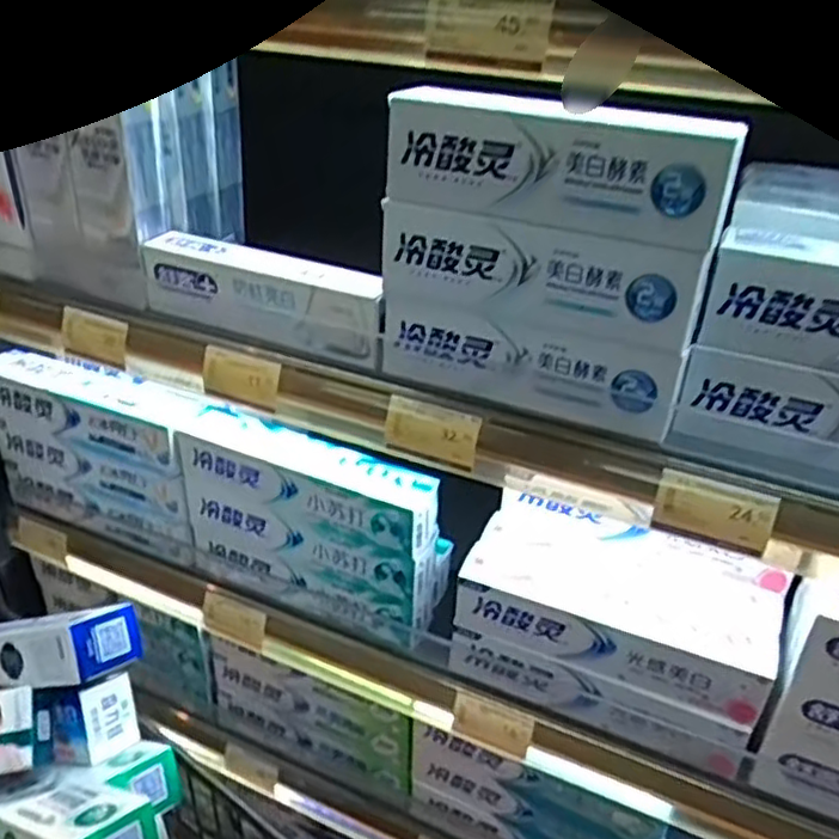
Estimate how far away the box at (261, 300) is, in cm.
56.9
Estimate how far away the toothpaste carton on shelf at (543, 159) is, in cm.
43.4
